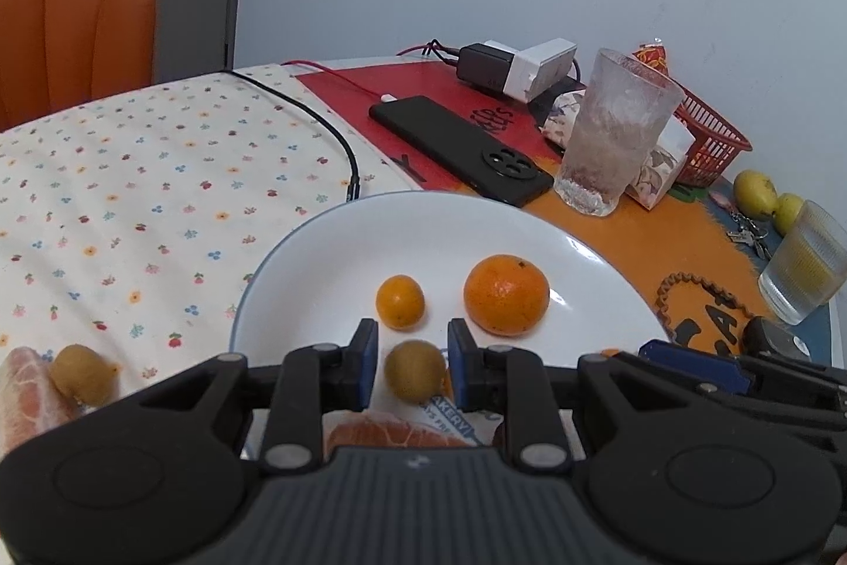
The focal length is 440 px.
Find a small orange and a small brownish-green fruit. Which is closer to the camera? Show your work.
Small orange: pixel (400, 302), depth ≈ 19.9 cm
Small brownish-green fruit: pixel (415, 369), depth ≈ 17.3 cm
Compare the depths: 17.3 < 19.9
Closer: small brownish-green fruit
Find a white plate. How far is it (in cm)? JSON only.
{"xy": [328, 245], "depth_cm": 20.6}
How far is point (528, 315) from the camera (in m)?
0.20
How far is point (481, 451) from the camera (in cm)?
6.1
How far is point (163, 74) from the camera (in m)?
1.52
